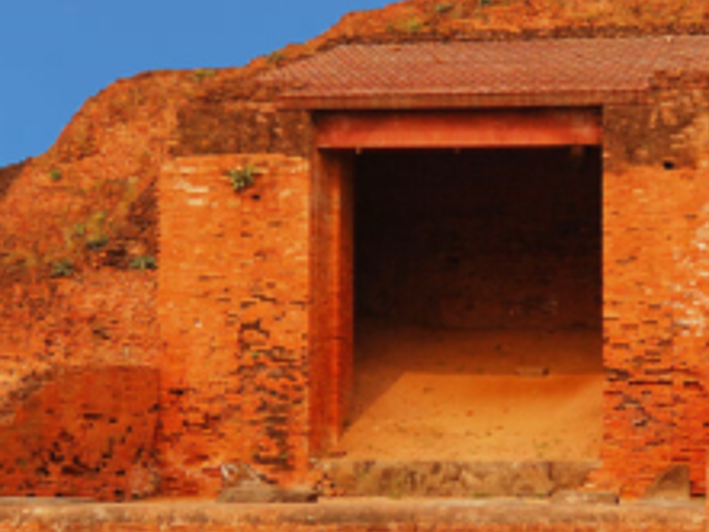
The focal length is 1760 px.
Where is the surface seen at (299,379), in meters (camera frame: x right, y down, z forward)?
(-0.50, 1.06, 16.81)

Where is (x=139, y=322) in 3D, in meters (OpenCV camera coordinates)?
(-2.38, 0.62, 20.34)

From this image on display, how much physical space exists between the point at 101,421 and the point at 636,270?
509 centimetres

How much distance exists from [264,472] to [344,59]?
4760mm

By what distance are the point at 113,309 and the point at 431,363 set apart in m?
3.67

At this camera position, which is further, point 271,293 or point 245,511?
point 271,293

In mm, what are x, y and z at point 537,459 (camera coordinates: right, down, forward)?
(1660, 1767, 16074)

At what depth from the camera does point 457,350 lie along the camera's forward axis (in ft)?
66.3

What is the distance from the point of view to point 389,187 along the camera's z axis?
2213 centimetres

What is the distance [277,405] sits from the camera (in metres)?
16.9

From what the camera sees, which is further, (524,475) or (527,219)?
(527,219)

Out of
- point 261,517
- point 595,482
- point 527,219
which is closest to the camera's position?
point 261,517

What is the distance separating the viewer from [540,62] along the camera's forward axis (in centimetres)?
1763

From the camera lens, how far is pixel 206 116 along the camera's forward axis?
57.1ft

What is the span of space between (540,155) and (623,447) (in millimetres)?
7102

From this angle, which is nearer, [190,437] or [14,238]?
[190,437]

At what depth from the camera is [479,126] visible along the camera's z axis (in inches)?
659

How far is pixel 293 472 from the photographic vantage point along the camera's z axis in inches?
659

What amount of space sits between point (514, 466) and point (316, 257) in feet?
9.36

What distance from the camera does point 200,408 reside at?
56.2 ft

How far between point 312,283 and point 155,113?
10.1m

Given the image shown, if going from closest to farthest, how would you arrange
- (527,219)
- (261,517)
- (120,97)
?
(261,517)
(527,219)
(120,97)

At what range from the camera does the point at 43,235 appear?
77.9 ft
